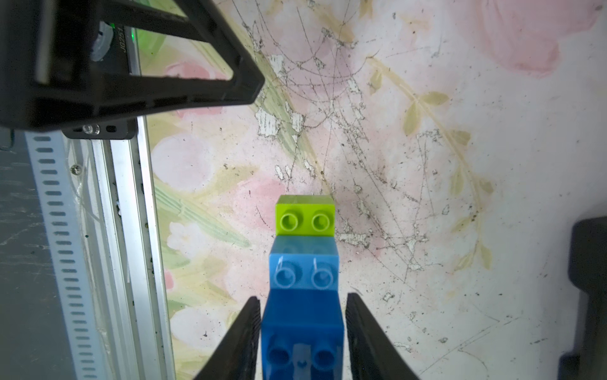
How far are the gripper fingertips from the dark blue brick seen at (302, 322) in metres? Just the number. 0.015
